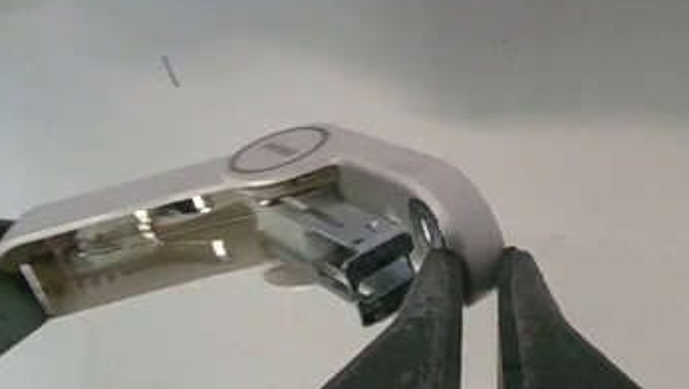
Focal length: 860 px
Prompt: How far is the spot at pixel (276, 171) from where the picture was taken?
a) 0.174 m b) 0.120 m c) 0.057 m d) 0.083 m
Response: a

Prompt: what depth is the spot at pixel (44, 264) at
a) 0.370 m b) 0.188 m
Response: b

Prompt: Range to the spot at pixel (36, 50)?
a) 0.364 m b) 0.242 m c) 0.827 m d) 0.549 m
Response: a

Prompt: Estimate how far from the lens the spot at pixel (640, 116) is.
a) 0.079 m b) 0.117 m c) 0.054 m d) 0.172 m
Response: d

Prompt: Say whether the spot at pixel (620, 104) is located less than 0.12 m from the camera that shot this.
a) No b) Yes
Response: a

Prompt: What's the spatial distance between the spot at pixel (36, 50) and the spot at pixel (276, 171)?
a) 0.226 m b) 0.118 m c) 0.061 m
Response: a

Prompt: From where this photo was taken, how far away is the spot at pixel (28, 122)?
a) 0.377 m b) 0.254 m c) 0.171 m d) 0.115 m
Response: a

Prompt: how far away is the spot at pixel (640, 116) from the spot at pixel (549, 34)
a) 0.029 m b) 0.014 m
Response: a

